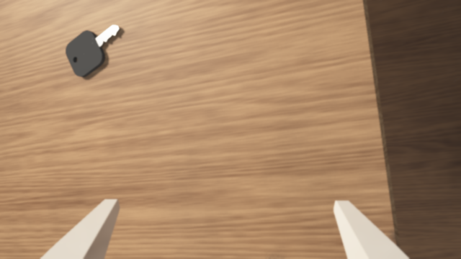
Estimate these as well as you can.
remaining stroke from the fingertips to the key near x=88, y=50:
4 in
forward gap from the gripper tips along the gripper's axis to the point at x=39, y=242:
2 in
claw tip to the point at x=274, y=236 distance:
2 in
